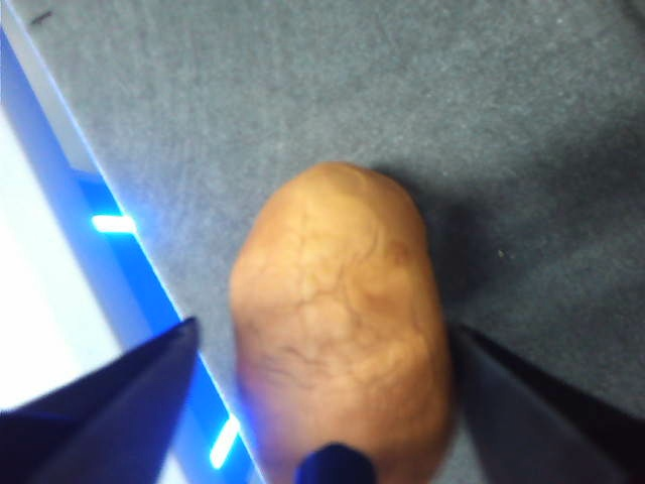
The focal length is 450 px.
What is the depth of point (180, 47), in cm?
15.2
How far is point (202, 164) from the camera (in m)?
0.155
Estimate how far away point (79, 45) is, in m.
0.157
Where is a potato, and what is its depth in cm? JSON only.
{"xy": [344, 358], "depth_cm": 9.5}
